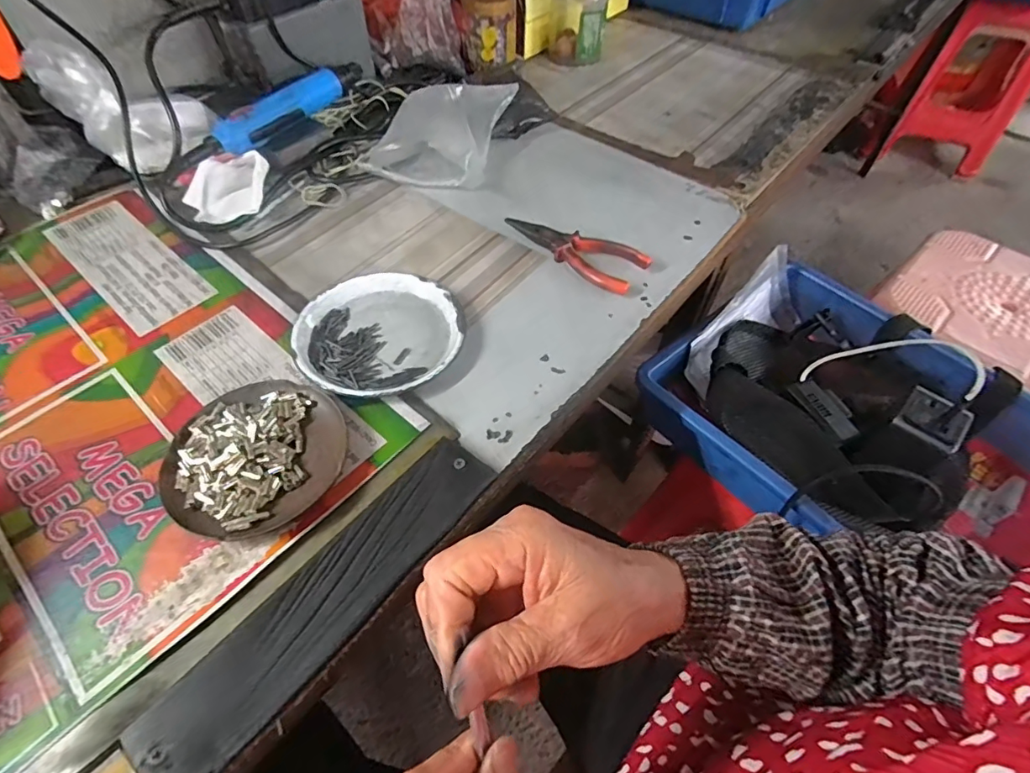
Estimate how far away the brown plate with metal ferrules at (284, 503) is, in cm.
33.7
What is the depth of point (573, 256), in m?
0.471
